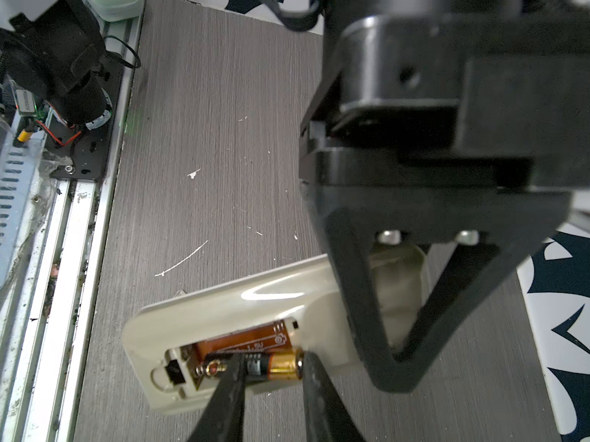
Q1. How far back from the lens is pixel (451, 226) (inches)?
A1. ~2.8 inches.

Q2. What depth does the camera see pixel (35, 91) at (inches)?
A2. ~9.6 inches.

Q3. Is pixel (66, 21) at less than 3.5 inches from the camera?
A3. No.

